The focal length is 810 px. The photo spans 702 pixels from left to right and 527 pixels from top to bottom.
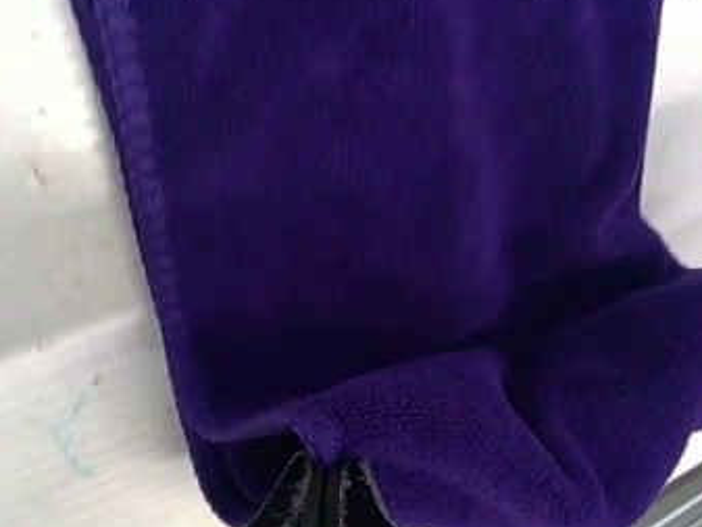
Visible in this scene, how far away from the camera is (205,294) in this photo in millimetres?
184

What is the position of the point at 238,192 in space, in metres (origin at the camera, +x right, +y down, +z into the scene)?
(-0.024, -0.015, 0.179)

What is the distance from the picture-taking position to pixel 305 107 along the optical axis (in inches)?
7.05

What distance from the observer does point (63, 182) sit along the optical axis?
165 millimetres

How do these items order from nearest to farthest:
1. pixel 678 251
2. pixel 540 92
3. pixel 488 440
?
pixel 488 440 → pixel 540 92 → pixel 678 251

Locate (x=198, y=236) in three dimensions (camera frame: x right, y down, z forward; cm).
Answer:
(-3.3, -0.6, 17.9)

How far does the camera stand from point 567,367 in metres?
0.189

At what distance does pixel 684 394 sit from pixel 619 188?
0.072 meters

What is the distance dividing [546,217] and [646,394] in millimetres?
64

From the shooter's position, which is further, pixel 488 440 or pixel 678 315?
pixel 678 315

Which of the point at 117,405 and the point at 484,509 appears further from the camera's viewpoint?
the point at 117,405

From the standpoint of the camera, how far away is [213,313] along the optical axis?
18.7cm

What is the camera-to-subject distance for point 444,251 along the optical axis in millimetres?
211

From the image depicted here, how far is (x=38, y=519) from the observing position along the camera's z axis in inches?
7.56

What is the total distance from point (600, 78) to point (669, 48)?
32 mm

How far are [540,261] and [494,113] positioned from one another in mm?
47

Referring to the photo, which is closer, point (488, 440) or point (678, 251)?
point (488, 440)

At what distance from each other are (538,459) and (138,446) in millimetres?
97

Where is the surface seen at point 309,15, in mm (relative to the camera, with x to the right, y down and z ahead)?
(-8, -51, 171)

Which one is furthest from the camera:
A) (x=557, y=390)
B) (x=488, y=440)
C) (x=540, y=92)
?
(x=540, y=92)

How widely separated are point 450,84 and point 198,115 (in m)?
0.061

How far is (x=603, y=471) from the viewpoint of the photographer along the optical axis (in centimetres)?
17.5

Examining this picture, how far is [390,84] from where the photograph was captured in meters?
0.186
